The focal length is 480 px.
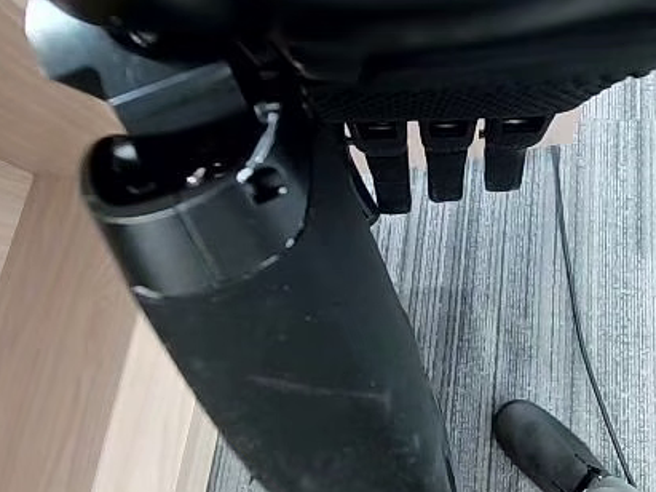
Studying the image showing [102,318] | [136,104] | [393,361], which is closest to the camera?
[136,104]

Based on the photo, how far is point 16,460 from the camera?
1.485 ft

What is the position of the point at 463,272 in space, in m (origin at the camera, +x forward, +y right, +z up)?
(0.623, 0.180, -0.035)

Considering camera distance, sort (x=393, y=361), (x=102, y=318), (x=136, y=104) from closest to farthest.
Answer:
(x=136, y=104) → (x=393, y=361) → (x=102, y=318)

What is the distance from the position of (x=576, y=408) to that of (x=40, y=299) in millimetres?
582

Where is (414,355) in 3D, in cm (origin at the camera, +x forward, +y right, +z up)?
(9.6, 1.7, -2.2)

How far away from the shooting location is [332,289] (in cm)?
7.6

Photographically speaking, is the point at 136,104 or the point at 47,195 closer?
the point at 136,104

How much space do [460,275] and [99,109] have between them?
0.441 meters

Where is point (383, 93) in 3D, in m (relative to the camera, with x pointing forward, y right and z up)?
(0.063, 0.007, 0.020)

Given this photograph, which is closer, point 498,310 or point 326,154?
point 326,154

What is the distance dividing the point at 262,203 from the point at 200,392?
0.035 m

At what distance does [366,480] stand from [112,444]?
1.283 ft

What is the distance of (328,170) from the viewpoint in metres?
0.073

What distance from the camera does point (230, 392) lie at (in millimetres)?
81

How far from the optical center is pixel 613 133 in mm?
622

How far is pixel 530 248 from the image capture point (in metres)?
0.605

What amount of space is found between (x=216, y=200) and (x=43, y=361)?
0.488 m

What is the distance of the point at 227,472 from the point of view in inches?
25.08

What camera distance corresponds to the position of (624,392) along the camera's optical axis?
532mm

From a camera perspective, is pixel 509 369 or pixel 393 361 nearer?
pixel 393 361

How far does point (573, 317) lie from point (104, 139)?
0.611m

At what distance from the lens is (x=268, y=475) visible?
0.302 feet
